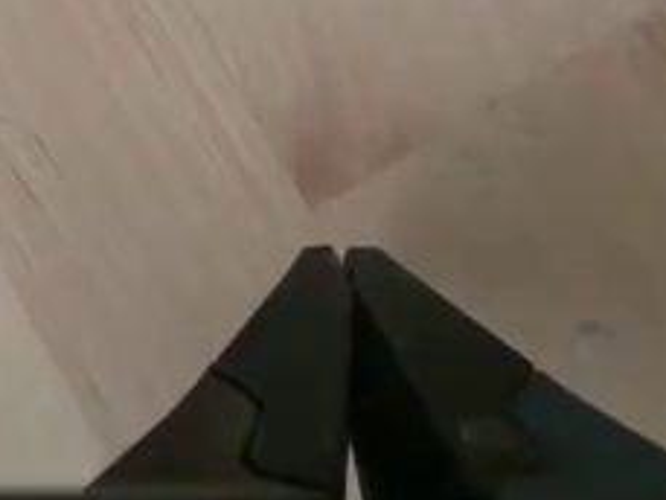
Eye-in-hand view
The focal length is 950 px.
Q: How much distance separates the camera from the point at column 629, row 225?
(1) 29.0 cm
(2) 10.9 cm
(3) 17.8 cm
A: 2
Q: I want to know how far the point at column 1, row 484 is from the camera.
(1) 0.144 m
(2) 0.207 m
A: 1
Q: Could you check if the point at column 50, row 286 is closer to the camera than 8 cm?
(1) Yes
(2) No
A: 2
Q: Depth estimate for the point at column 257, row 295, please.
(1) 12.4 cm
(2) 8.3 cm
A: 1
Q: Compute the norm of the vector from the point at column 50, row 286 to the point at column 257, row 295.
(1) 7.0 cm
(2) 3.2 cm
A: 2
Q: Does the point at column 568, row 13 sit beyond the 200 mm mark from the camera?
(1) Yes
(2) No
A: 2
